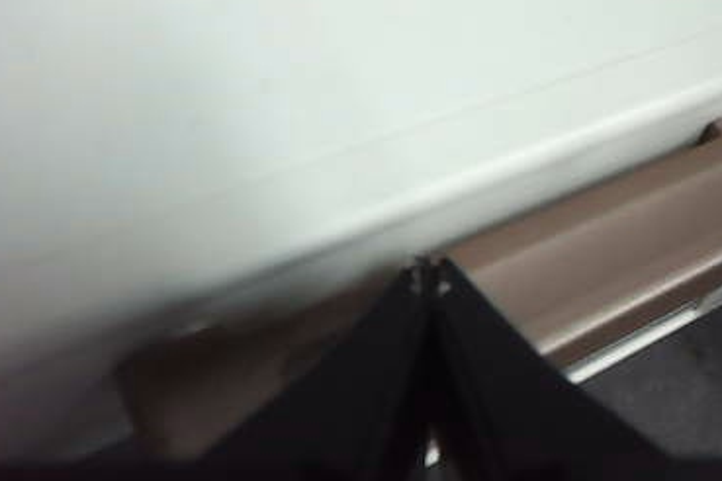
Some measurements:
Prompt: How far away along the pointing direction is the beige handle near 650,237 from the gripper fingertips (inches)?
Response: approximately 1.3 in

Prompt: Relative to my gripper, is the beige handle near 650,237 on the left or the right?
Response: right

